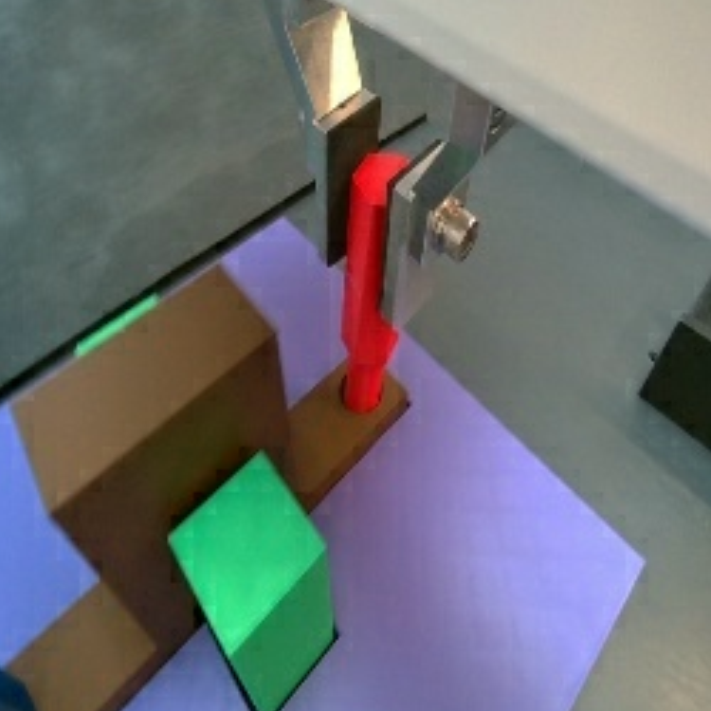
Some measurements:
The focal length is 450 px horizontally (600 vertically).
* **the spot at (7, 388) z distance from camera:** 11 in
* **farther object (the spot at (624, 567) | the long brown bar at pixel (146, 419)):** The spot at (624, 567)
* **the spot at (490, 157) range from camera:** 17 in
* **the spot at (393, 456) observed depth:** 8 in
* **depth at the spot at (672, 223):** 14 in
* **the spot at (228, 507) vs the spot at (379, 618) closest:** The spot at (228, 507)
